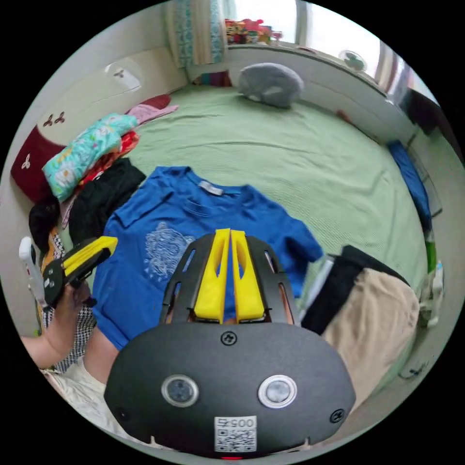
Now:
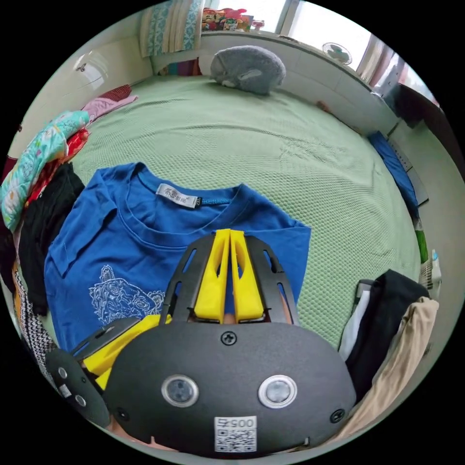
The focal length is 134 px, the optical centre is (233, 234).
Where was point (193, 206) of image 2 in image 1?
[219, 194]
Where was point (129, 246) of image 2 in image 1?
[179, 212]
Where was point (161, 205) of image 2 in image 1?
[201, 192]
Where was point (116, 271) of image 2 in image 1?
[168, 225]
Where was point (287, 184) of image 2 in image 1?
[281, 185]
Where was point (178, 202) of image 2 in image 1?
[211, 191]
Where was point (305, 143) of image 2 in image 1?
[309, 154]
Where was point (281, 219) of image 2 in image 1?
[271, 206]
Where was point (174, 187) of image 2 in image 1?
[209, 183]
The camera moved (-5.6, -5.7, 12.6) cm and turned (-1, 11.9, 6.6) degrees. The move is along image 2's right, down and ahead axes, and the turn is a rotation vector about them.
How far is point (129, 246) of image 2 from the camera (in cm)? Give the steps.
Match in image 1: (179, 212)
Lens distortion: too large to triangulate
Depth by eye: about 15.4 cm
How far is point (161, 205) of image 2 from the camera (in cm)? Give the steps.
Match in image 1: (201, 192)
Lens distortion: too large to triangulate
Depth by eye: about 17.0 cm
